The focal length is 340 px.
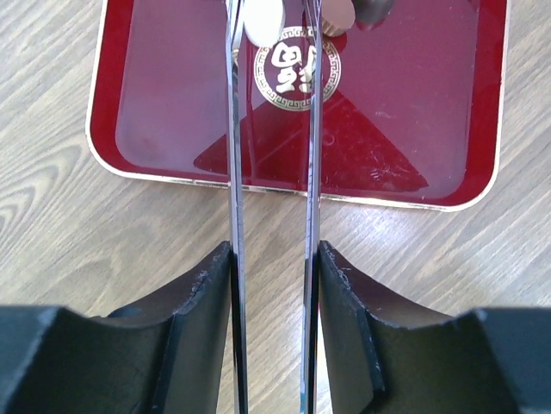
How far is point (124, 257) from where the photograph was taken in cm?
20.3

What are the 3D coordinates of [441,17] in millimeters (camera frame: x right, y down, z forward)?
(100, -118, 204)

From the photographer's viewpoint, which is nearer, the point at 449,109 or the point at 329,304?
the point at 329,304

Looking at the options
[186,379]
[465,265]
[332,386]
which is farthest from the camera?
[465,265]

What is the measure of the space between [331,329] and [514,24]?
0.22 metres

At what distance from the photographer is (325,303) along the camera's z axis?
125mm

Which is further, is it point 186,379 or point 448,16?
point 448,16

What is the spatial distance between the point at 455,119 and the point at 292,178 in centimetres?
10.4

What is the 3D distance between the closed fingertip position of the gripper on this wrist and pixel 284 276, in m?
0.06

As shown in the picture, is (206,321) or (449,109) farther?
(449,109)

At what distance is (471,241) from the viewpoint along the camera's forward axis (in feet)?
0.65

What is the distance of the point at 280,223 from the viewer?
201mm

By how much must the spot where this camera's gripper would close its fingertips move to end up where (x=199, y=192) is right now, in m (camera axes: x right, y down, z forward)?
(-0.046, -0.028, 0.054)

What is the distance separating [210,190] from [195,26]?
10.1cm

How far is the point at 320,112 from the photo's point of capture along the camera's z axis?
20.1 centimetres

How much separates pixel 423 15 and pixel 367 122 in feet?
0.25

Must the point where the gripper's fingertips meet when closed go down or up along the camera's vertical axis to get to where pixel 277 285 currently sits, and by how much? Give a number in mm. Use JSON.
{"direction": "down", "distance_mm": 28}

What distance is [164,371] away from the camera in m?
0.06

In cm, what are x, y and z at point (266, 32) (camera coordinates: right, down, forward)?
(-0.7, -10.5, 19.8)

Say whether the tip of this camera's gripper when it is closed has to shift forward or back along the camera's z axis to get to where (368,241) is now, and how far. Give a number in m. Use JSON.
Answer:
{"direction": "forward", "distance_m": 0.050}

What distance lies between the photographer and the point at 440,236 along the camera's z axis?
0.653 ft

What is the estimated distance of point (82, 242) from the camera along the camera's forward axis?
8.04 inches

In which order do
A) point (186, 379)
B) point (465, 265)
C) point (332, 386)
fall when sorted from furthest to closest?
point (465, 265)
point (332, 386)
point (186, 379)

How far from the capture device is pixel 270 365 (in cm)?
19.8

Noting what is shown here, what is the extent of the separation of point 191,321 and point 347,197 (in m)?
0.12

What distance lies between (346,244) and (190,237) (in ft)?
0.31

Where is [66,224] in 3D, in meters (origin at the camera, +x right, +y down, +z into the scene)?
(-0.130, 0.009, 0.205)
